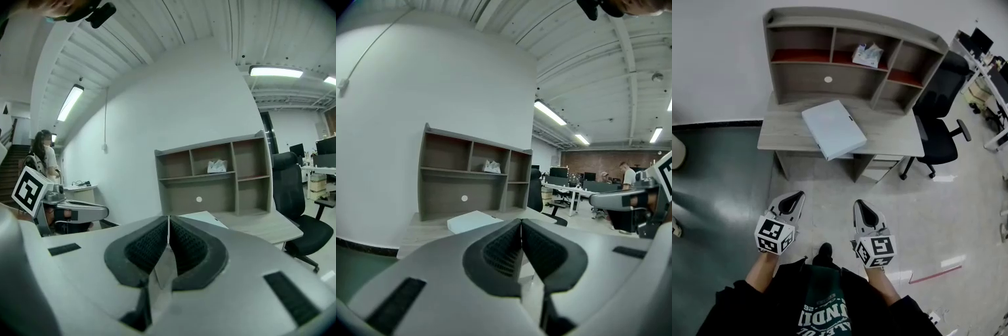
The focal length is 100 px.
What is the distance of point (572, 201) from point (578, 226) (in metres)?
0.717

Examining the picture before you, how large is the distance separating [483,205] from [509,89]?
119.5cm

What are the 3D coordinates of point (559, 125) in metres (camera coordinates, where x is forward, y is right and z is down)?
(3.211, 1.928, -1.549)

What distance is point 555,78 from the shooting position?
1.474 meters

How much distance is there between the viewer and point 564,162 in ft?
16.268

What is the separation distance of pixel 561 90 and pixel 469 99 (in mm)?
2138

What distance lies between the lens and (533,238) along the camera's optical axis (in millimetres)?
81

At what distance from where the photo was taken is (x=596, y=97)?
4.963ft

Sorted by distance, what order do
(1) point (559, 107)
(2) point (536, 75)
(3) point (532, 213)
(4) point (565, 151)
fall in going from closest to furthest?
(3) point (532, 213)
(2) point (536, 75)
(1) point (559, 107)
(4) point (565, 151)

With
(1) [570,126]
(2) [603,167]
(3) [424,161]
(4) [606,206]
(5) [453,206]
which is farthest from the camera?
(2) [603,167]

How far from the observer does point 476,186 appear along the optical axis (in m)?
0.853

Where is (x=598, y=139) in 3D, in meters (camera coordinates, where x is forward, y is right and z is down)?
(3.453, 4.226, -1.362)

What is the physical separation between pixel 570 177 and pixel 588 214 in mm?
1336

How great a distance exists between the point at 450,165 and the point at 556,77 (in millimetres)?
2314

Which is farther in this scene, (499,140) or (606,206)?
(499,140)

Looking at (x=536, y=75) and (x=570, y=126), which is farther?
(x=570, y=126)

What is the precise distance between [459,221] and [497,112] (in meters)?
0.926

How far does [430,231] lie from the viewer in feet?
1.535

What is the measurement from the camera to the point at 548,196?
315.5 cm

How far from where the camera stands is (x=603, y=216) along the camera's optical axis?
80.77 inches

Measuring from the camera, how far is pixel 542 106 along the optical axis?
1812 millimetres

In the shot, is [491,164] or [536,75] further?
[536,75]

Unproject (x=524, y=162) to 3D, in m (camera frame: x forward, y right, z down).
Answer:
(1.047, 0.214, -0.061)
